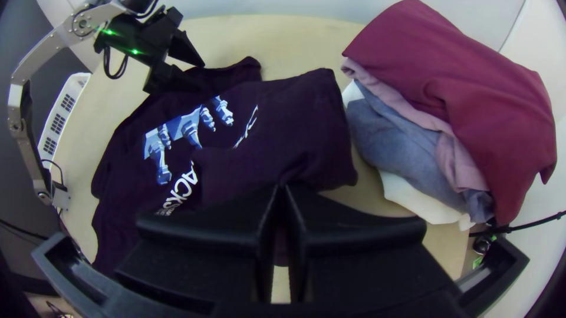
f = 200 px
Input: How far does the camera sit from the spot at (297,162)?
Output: Estimated at 0.111m.
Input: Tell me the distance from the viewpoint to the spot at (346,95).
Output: About 0.316m from the camera.
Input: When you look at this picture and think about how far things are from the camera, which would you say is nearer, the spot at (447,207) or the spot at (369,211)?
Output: The closer one is the spot at (447,207).
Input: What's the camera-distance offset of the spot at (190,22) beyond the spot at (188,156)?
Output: Estimated 0.239m.
